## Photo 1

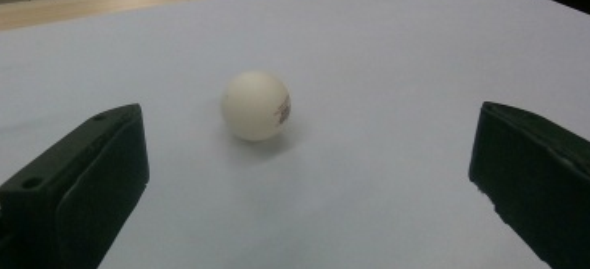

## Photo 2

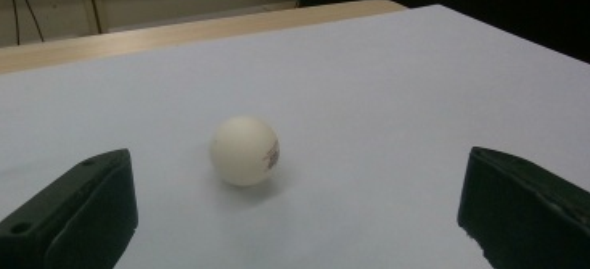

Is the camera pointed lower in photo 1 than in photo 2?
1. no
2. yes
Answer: 2.
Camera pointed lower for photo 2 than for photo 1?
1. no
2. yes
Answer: 1.
